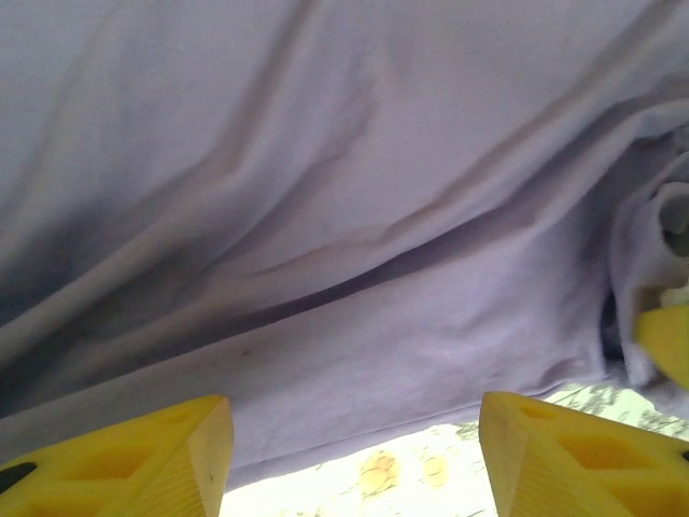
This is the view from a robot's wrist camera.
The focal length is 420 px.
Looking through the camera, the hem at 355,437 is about 18.0 cm away.
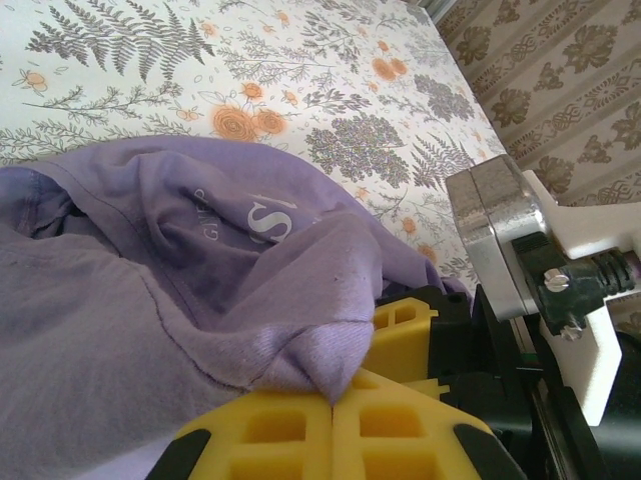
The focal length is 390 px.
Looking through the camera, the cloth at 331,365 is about 7.6 cm away.
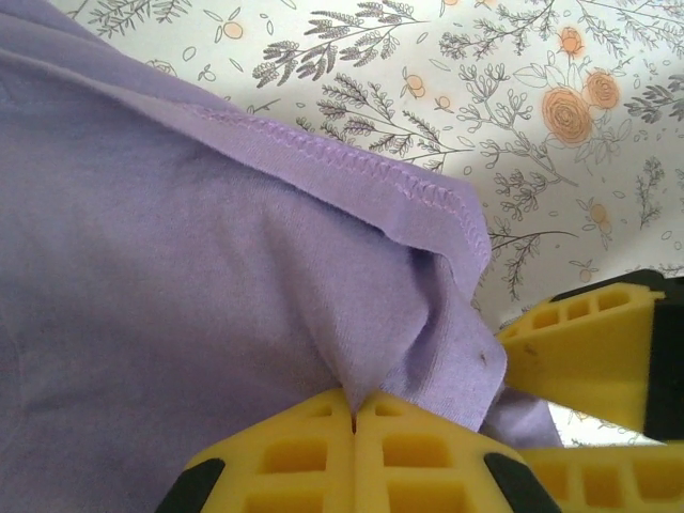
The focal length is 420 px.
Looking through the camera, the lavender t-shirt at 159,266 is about 14.7 cm away.
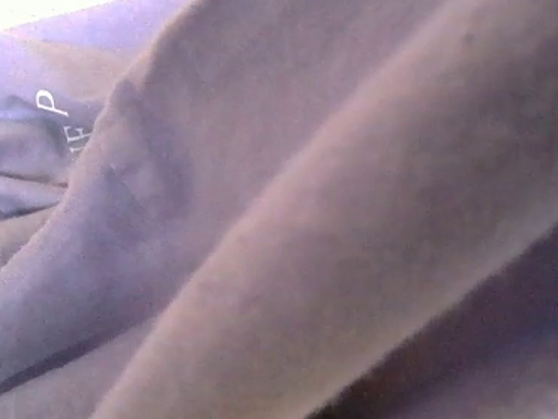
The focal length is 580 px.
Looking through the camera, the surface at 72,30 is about 27.0 cm away.
